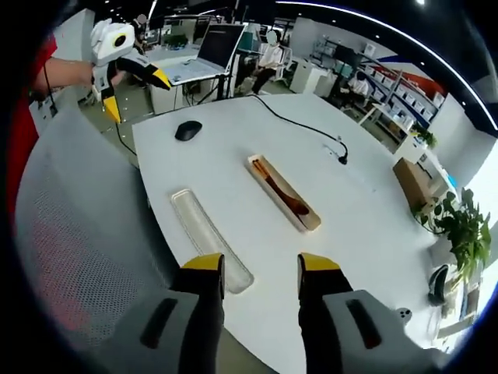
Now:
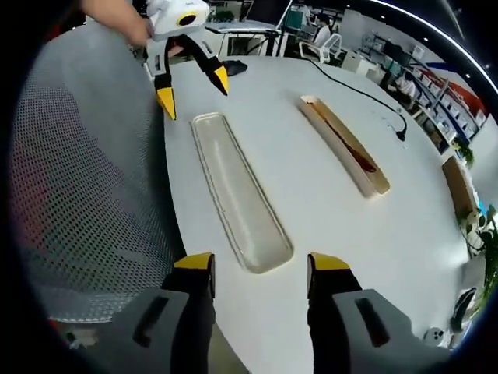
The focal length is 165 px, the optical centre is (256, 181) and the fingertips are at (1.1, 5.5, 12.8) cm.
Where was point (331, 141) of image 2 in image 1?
[272, 196]
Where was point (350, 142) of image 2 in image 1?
[288, 193]
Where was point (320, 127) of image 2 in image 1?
[264, 185]
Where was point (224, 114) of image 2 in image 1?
[192, 188]
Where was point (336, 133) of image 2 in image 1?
[275, 189]
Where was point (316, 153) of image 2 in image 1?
[261, 209]
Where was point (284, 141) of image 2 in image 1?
[237, 205]
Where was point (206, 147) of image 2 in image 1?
[187, 221]
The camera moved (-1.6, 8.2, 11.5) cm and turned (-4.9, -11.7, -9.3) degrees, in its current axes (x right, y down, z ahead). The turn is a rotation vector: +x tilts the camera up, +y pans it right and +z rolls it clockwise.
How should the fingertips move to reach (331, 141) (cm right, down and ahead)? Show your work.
Same point in image 1: (272, 196)
Lens distortion: too large to triangulate
Depth by eye ≈ 25.5 cm
Right of the camera ≈ 12.6 cm
Down from the camera ≈ -6.9 cm
From the fingertips = (right, down, depth) - fingertips = (12.6, -6.9, 25.5) - (1.1, 5.5, 12.8) = (11.5, -12.4, 12.7) cm
If I closed now, would that point be between the fingertips? no
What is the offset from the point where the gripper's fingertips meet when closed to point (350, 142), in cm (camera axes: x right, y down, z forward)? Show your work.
Same point in image 1: (288, 193)
Lens distortion: too large to triangulate
Depth by eye ≈ 25.6 cm
Right of the camera ≈ 16.8 cm
Down from the camera ≈ -7.0 cm
From the fingertips = (right, down, depth) - fingertips = (16.8, -7.0, 25.6) - (1.1, 5.5, 12.8) = (15.7, -12.5, 12.8) cm
If I closed now, would that point be between the fingertips? no
